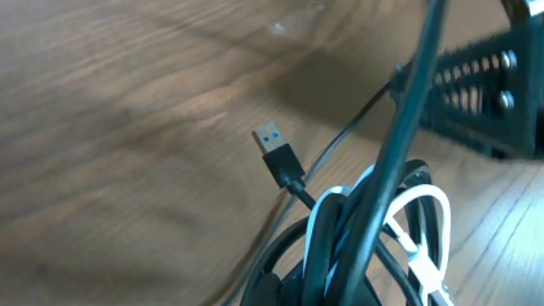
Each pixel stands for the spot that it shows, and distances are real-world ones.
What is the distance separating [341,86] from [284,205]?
0.476ft

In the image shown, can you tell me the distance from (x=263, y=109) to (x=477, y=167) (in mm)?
251

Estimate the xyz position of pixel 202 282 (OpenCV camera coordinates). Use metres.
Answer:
(-0.044, 0.083, 0.278)

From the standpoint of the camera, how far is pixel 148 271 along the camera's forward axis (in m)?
0.269

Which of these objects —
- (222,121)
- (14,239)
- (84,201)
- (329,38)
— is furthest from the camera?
(329,38)

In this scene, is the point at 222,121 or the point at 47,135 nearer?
the point at 47,135

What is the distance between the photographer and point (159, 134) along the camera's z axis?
0.311 metres

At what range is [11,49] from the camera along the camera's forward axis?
0.969 ft

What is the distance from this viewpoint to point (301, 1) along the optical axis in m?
0.438

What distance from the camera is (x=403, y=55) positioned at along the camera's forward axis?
1.549 feet

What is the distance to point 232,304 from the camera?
0.917 feet

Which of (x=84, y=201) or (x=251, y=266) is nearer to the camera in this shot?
(x=84, y=201)

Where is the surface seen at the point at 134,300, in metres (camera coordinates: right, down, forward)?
(-0.081, 0.087, 0.259)

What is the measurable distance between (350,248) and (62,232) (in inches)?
8.99

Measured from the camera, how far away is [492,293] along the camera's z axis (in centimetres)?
37.5

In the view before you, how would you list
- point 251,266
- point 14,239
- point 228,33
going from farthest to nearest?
point 228,33
point 251,266
point 14,239

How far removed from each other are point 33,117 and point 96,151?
1.67 inches

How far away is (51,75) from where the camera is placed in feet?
0.979

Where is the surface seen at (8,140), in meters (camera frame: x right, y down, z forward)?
(-0.158, -0.008, 0.271)

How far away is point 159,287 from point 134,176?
7.4 centimetres

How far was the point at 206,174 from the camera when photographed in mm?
312

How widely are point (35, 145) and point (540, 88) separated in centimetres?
28.8
